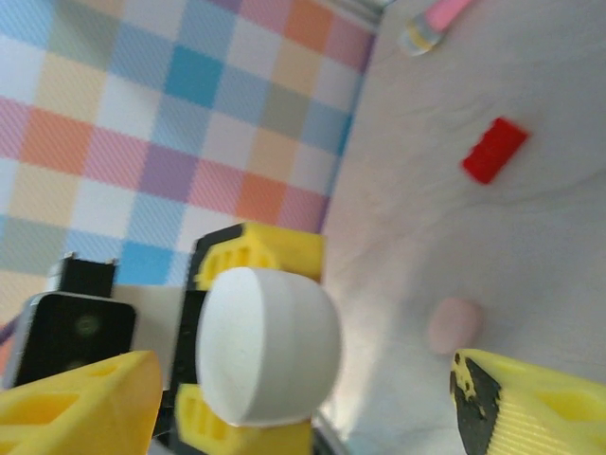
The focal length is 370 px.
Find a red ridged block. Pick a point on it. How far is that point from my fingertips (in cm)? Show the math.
Where the fingertips would meet: pixel (304, 369), depth ≈ 9.3 cm
Red ridged block: pixel (502, 141), depth ≈ 36.6 cm
Ahead = object depth − fingertip depth = 36.6 − 9.3 = 27.3 cm
Right of the fingertips ≈ 20.1 cm
Down from the fingertips ≈ -12.1 cm
Straight-line distance = √(ahead² + right² + down²) = √(27.3² + 20.1² + (-12.1)²) = 36.0 cm
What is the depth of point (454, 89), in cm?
47.2
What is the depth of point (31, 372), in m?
0.14
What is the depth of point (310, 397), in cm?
9.8
